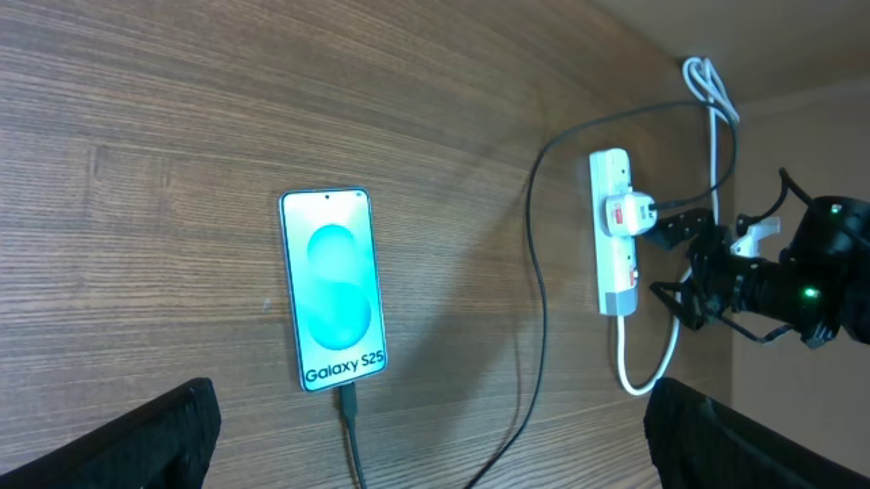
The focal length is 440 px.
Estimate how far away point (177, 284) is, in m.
0.28
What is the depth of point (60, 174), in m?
0.24
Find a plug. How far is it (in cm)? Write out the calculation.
Pixel: (630, 211)
Edges: (606, 216), (655, 211)
Span in pixels = sqrt((655 - 606)**2 + (216 - 211)**2) = 49 px
True span ~ 5.9 cm
Distance = focal length * true span / span in pixels = 440 * 5.9 / 49 = 53.0 cm
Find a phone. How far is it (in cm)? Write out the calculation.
Pixel: (328, 230)
Edges: (323, 191), (344, 384)
Span in pixels = sqrt((344 - 323)**2 + (384 - 191)**2) = 194 px
True span ~ 14.7 cm
Distance = focal length * true span / span in pixels = 440 * 14.7 / 194 = 33.3 cm
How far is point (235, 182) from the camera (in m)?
0.30
